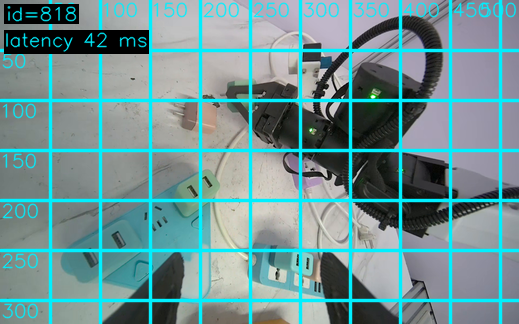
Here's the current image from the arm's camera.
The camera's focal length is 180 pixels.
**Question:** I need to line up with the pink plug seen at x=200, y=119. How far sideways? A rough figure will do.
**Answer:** 8 centimeters to the left

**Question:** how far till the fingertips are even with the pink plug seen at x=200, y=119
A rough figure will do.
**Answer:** About 21 centimeters

